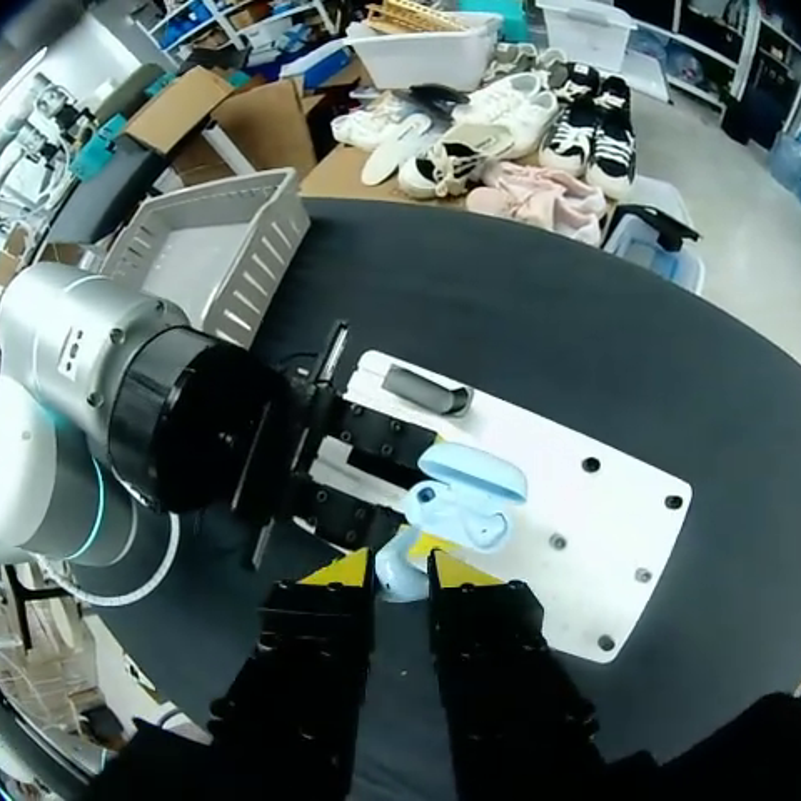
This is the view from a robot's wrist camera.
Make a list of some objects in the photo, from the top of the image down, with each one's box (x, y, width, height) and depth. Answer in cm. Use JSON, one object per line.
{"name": "white sneaker", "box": [330, 95, 82, 57], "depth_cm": 63.5}
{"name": "white sneaker", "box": [397, 123, 115, 77], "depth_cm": 53.8}
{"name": "gray plastic basket", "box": [98, 169, 211, 178], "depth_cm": 38.5}
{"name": "white mounting plate", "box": [312, 352, 381, 310], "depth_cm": 22.2}

